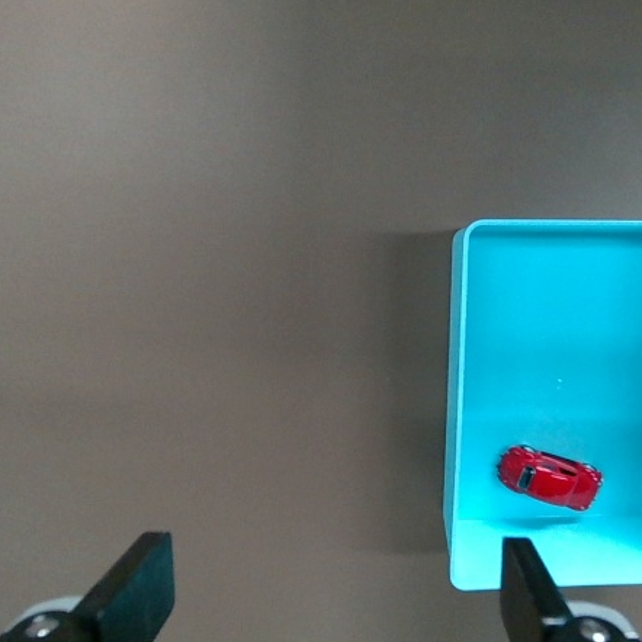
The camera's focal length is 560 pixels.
Left/right offset of the beetle with respect to the end effector (inches)? -> Right 7.0 inches
Give the two-axis move, ignoring depth, that centers the gripper on the blue box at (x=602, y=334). (Unit: inches) -> Right 9.0 inches, then up 1.0 inches
Given the gripper's current pointing direction, how far ahead of the fingertips is the beetle (inches)? -> Approx. 13.5 inches
What's the along-axis gap between the gripper tips and the blue box (inches)? -> Approx. 14.7 inches
